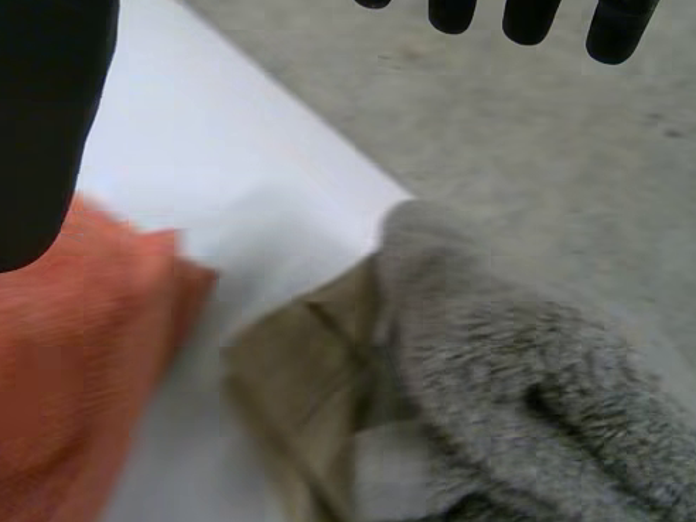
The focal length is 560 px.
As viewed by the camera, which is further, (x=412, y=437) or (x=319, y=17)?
(x=319, y=17)

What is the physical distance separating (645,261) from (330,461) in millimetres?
481

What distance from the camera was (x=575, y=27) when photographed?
490mm

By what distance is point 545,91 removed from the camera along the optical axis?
517 millimetres

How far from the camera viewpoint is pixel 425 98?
0.544m

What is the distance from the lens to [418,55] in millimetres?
529

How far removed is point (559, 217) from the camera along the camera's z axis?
0.561 metres

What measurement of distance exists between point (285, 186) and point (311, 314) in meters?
0.190

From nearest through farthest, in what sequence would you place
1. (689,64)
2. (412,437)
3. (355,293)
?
(412,437)
(355,293)
(689,64)

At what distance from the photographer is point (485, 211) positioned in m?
0.575

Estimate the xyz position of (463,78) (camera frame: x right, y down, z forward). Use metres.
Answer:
(0.112, -0.176, 0.529)

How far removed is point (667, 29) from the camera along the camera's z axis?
0.475 meters

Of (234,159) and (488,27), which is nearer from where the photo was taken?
(234,159)

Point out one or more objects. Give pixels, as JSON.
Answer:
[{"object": "grey fluffy cloth", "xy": [567, 403]}]

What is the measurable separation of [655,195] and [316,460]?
18.68 inches

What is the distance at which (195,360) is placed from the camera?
0.227m

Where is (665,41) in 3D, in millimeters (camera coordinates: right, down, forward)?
(282, -195, 479)

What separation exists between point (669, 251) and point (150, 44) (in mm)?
515
